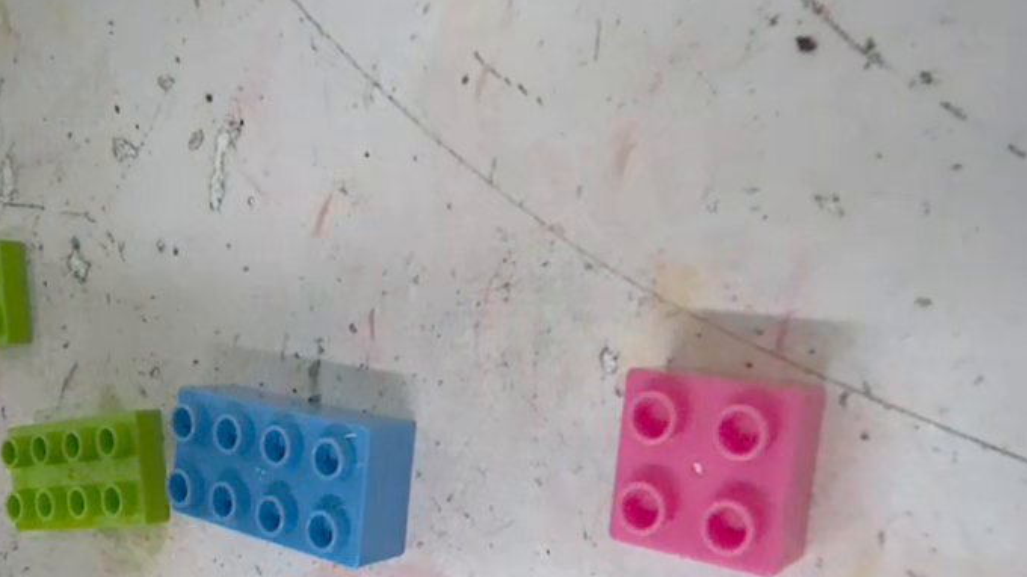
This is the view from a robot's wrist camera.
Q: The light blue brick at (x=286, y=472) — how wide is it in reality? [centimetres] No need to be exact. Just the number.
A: 3
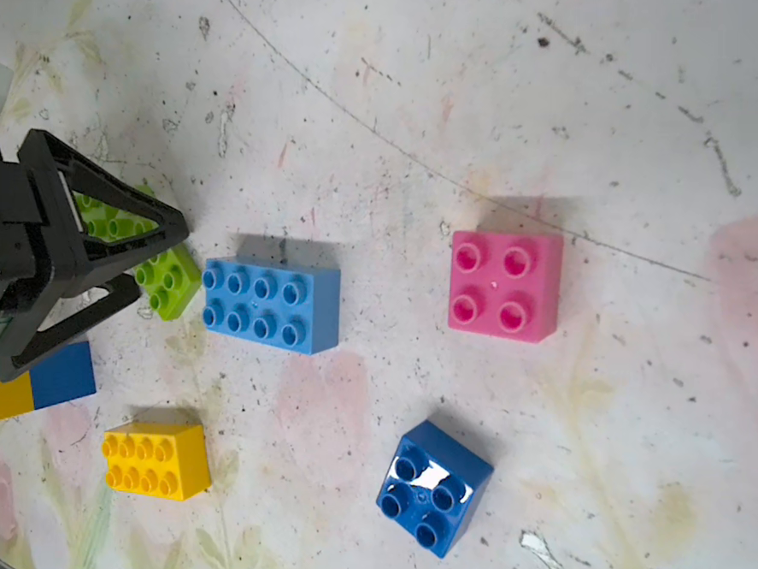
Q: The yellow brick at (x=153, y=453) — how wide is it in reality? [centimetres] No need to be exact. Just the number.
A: 4
